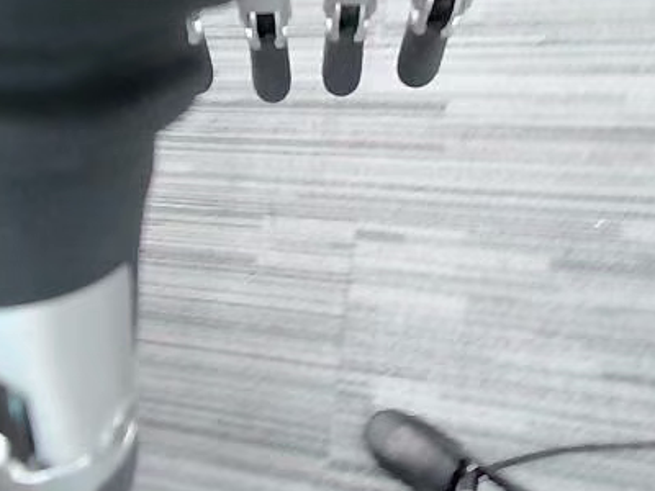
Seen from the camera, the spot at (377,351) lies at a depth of 589 mm.
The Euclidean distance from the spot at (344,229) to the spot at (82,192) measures 581 mm.
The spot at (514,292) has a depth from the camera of 608 mm.
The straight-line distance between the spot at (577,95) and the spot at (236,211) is 442 mm.
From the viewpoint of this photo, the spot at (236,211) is 648 mm away.
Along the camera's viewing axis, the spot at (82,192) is 58 mm out.
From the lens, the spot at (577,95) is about 688 mm away.
